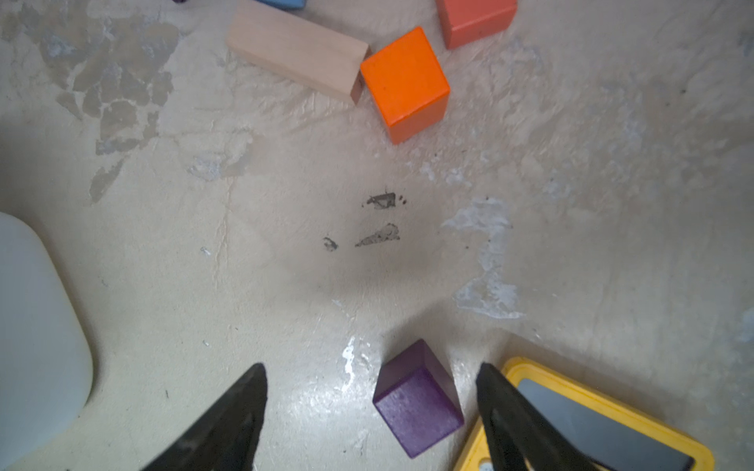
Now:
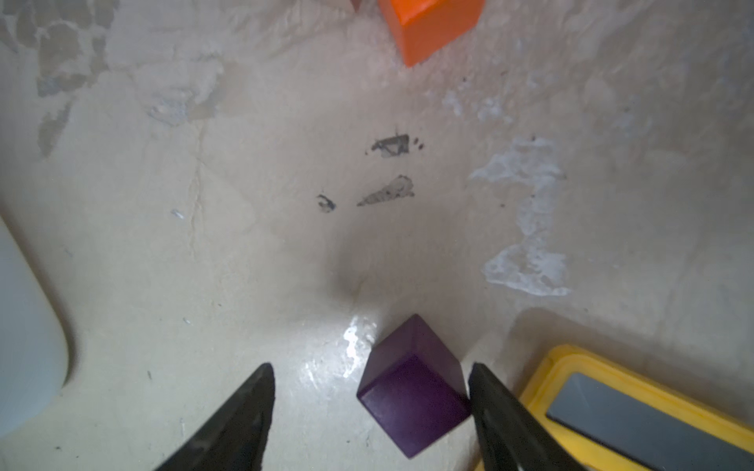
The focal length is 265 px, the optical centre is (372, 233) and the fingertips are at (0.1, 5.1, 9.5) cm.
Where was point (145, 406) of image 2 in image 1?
[159, 425]
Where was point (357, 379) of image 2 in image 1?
[353, 393]
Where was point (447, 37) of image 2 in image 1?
[422, 126]
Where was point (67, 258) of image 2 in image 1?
[102, 288]
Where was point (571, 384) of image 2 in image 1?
[522, 388]
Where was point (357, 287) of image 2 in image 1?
[354, 312]
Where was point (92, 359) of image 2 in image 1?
[114, 380]
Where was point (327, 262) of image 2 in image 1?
[330, 292]
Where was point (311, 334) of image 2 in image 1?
[314, 354]
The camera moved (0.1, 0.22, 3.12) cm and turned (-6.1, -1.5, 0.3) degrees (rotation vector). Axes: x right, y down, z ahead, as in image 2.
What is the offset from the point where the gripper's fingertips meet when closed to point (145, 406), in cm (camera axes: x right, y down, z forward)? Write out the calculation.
In image 1: (159, 425)
Lens distortion: small
Without the rotation = (159, 425) rotated by (6.1, 1.5, -0.3) degrees = (184, 383)
Parallax in x = 184 - 145 = 39 px
Pixels from centre = 184 - 372 = -188 px
Depth = (focal length · move right - pixels from centre · move ahead) / parallax = (265 · 0.1 - (-188) · 3.12) / 39 = (26.5 - (-586.56)) / 39 = 613.06 / 39 = 15.7 cm
Right of the camera ≈ -13.5 cm
Down from the camera ≈ 9.6 cm
From the fingertips = (right, down, depth) - fingertips = (-13.5, 9.6, 15.7) - (0.1, 5.1, 9.5) = (-13.6, 4.5, 6.2) cm
Is that point where the fingertips would close? no
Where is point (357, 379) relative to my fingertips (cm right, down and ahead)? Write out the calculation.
In image 1: (353, 393)
Lens distortion: small, but non-square pixels can throw off triangulation
Depth ≈ 13.0 cm
Right of the camera ≈ -0.7 cm
Down from the camera ≈ 6.7 cm
From the fingertips = (right, down, depth) - fingertips = (-0.7, 6.7, 13.0) - (0.1, 5.1, 9.5) = (-0.8, 1.6, 3.5) cm
Is that point where the fingertips would close? no
